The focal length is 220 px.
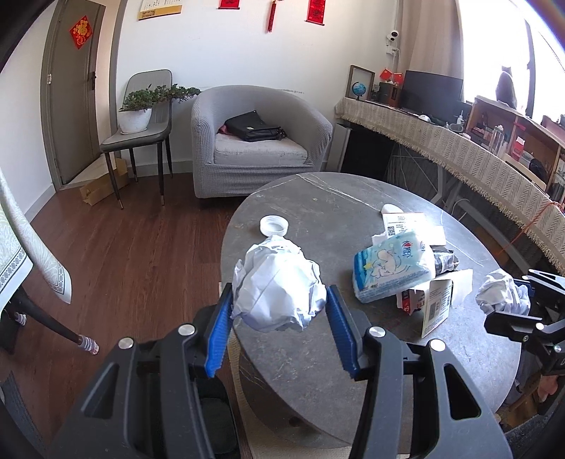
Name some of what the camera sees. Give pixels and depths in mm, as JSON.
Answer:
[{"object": "crumpled paper ball", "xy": [277, 288], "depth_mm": 96}]

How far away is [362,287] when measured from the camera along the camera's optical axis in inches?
7.00

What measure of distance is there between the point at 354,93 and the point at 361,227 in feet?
5.337

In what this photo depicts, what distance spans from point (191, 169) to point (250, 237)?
1524 mm

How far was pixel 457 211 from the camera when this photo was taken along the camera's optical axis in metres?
0.936

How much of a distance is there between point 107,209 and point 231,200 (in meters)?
0.845

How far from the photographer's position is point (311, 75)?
129.1 centimetres

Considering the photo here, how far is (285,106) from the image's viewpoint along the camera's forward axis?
1183 mm

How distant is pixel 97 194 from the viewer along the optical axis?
1089 millimetres

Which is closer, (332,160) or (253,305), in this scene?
(253,305)

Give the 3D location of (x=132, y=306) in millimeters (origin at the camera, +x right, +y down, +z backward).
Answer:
(-553, 269, -637)

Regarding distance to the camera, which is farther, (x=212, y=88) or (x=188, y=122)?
(x=188, y=122)

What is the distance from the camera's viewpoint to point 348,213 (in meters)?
0.308

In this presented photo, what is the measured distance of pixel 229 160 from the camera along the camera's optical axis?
37.76 inches

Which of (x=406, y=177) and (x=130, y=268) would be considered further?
(x=406, y=177)

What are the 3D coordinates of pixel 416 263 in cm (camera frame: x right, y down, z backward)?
(10.7, 2.4, -14.5)

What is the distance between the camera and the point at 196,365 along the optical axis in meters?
0.061

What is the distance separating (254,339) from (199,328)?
0.079 metres
